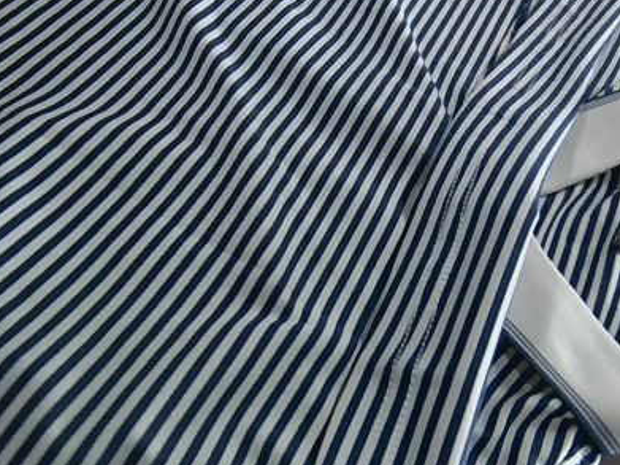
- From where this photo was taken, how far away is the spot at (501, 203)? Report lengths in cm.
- 28.4 cm or so.
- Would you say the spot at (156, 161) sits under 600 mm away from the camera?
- yes
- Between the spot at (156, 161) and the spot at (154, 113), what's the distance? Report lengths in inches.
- My estimate is 1.0 in.
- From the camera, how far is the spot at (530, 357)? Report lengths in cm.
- The camera is 26.1 cm from the spot at (530, 357).
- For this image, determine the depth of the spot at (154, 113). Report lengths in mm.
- That's 275 mm.
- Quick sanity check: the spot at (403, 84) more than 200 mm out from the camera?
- yes
